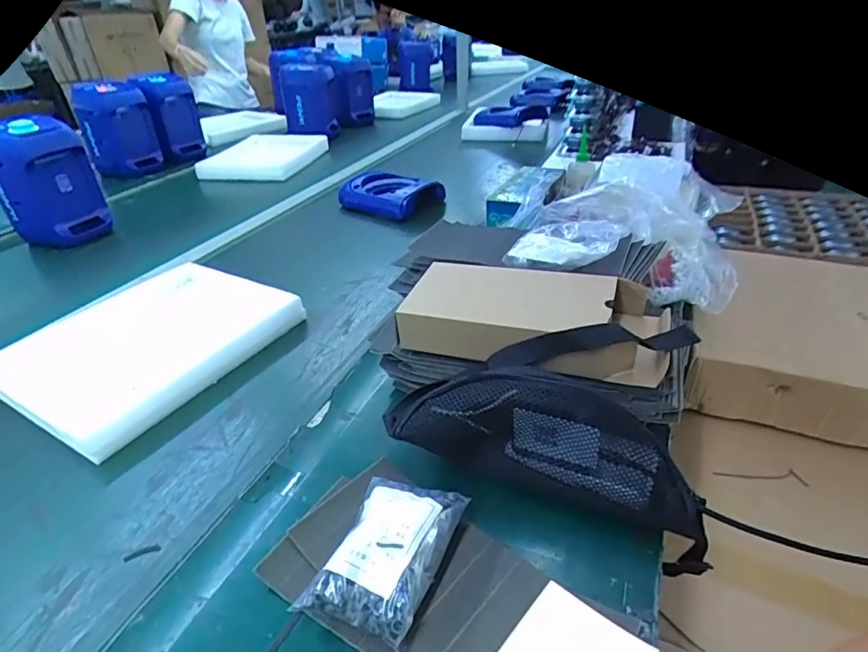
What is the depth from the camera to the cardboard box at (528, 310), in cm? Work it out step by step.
Edges: (395, 312), (670, 355)
Real size across the view ≈ 33.4 cm
Apparent size = √((670 − 395)² + (355 − 312)²) = 278 px
Focal length ≈ 500 px
Distance from the camera = focal length × real size ÷ apparent size = 500 × 33.4 ÷ 278 = 60.1 cm
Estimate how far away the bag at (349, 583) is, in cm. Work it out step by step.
Edges: (418, 486), (350, 626)
Real size across the view ≈ 13.4 cm
Apparent size = √((418 − 350)² + (626 − 486)²) = 156 px
Distance from the camera = focal length × real size ÷ apparent size = 500 × 13.4 ÷ 156 = 42.9 cm
